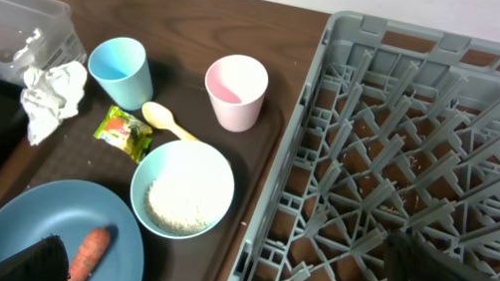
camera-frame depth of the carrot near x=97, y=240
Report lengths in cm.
That's 37.0 cm.

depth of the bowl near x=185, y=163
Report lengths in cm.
That's 41.5 cm.

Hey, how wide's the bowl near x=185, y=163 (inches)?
It measures about 4.8 in.

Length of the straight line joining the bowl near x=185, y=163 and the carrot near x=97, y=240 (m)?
0.137 m

